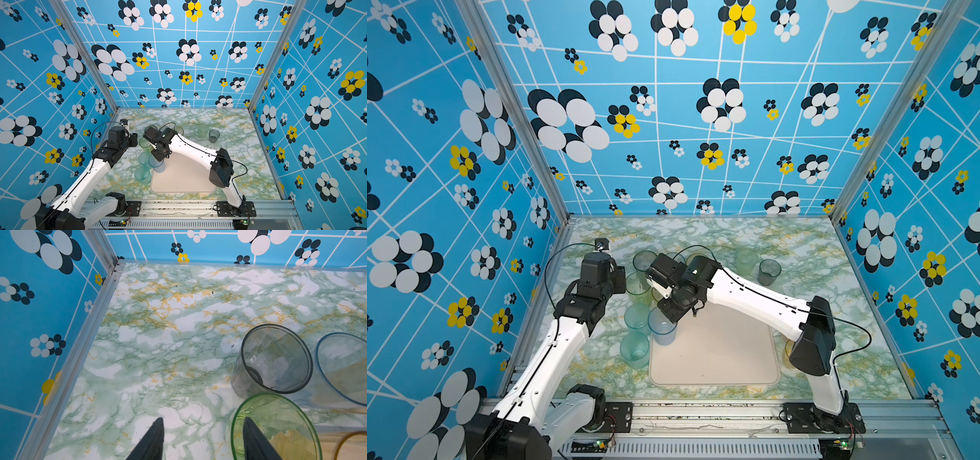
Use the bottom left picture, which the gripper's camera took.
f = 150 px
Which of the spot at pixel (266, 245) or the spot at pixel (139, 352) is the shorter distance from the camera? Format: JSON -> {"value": "spot at pixel (139, 352)"}
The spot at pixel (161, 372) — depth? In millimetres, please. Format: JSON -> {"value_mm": 329}
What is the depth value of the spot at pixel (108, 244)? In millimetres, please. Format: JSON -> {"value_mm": 483}
